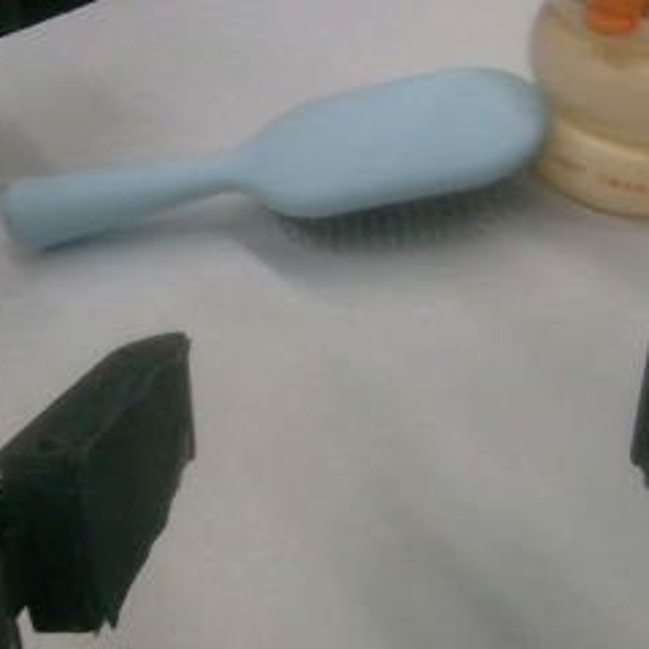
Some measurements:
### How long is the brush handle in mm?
97

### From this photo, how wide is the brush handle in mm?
23

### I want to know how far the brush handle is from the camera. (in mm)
247

